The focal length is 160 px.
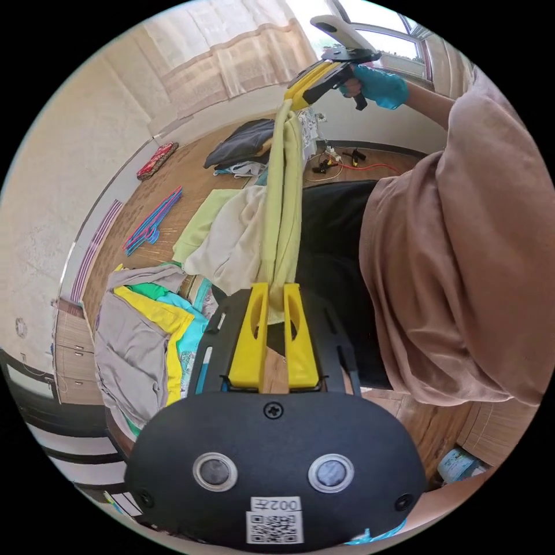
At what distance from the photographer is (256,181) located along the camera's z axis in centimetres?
53.8

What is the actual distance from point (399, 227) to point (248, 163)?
0.612 m

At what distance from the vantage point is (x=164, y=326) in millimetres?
372

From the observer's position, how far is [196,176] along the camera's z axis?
73.9 cm

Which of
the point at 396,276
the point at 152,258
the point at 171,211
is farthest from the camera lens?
the point at 171,211

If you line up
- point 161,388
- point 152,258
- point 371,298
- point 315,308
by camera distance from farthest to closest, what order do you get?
point 152,258, point 161,388, point 371,298, point 315,308

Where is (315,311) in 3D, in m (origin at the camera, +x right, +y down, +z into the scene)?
(0.021, 0.017, 0.094)

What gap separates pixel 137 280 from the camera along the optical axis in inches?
18.74

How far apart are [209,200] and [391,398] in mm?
1208

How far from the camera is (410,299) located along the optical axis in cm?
13.8

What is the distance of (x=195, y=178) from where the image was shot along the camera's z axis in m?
0.729

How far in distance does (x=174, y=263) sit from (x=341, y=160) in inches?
61.53

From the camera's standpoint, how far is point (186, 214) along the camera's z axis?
0.593m

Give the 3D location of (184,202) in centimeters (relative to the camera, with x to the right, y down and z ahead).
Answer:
(-46.0, -38.6, 65.2)

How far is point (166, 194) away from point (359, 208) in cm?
111.2

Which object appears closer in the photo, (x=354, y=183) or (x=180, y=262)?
(x=354, y=183)

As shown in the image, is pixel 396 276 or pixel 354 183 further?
pixel 354 183

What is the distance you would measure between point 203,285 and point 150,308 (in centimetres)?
21.1

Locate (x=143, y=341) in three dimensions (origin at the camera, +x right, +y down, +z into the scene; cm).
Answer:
(-42.3, 18.2, 37.7)

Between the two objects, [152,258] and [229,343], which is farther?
[152,258]

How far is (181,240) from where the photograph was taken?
451mm

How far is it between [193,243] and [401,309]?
0.523 meters

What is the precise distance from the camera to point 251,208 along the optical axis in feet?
1.174
